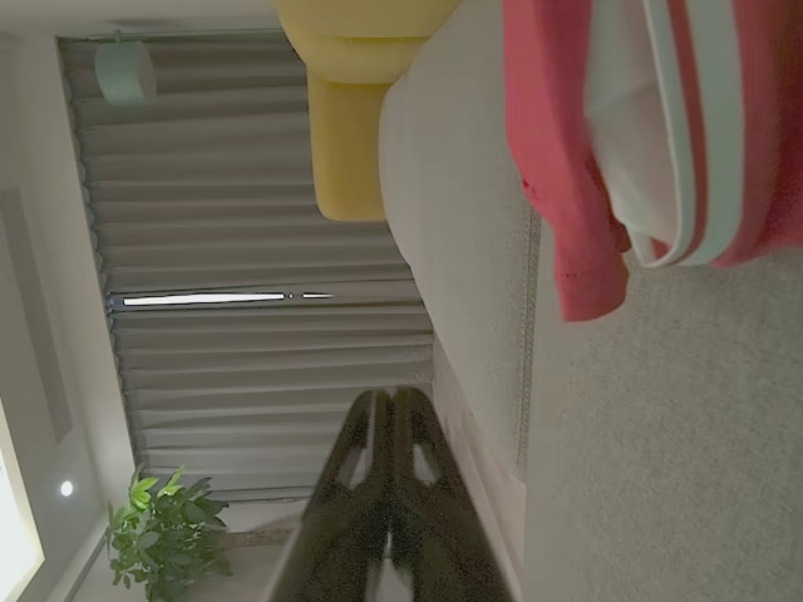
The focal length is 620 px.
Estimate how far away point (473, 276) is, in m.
0.687
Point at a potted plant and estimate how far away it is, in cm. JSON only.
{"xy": [166, 539], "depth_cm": 335.3}
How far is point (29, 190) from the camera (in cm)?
345.0
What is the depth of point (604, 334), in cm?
27.1
